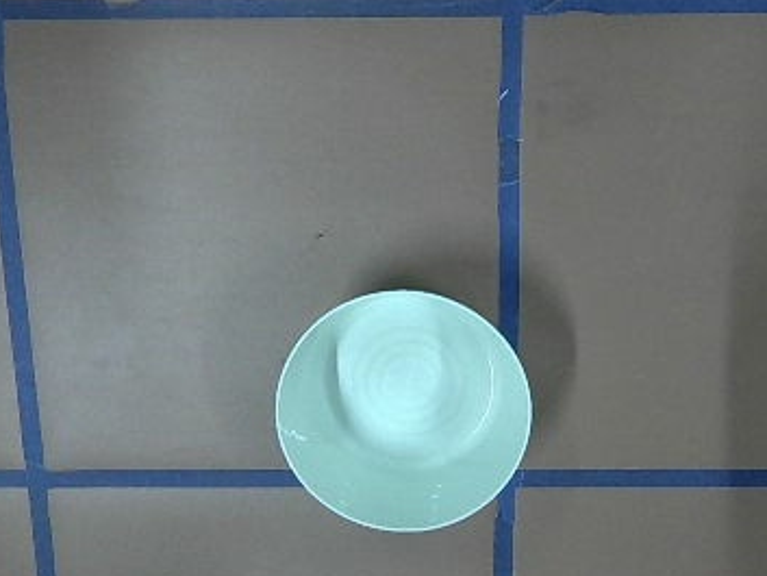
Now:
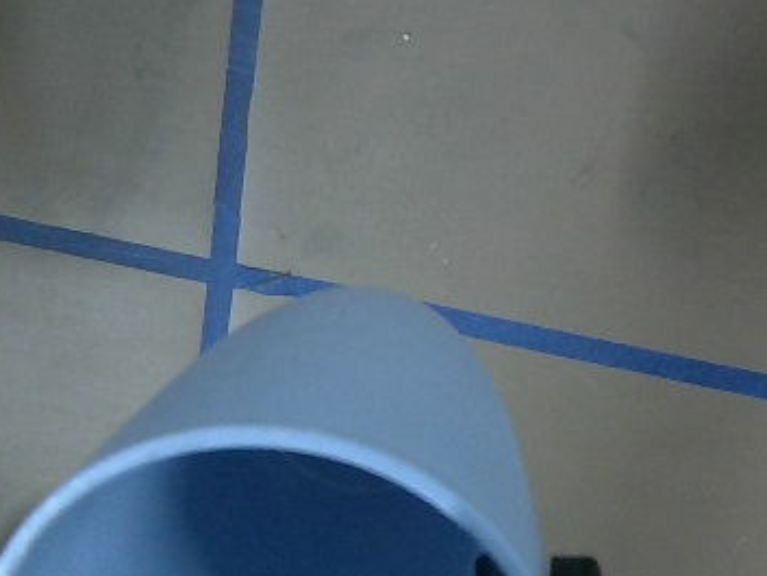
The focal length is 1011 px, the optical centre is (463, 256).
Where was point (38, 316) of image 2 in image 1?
[365, 77]
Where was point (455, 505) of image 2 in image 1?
moved
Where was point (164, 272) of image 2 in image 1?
[465, 14]
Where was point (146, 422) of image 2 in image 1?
moved
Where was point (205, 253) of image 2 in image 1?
out of view
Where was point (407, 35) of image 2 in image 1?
out of view
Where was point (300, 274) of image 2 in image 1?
out of view
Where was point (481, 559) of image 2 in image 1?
on the gripper
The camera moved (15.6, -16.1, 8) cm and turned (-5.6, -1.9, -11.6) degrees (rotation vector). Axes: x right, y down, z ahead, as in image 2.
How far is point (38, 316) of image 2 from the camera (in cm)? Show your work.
In image 1: (365, 77)
Lens distortion: small
With the camera's turn undone = (365, 77) rotated by (5.6, 1.9, 11.6) degrees = (446, -39)
Parallax in x = 446 - 38 = 408 px
Pixels from centre = 446 - 463 = -17 px
Depth = (focal length * move right - pixels from centre * move ahead) / parallax = (1011 * 15.6 - (-17) * 8) / 408 = (15771.6 - (-136)) / 408 = 15907.6 / 408 = 39.0 cm
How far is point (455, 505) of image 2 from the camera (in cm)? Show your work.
In image 1: it moved, so can't triangulate
Estimated depth ≈ 12.8 cm
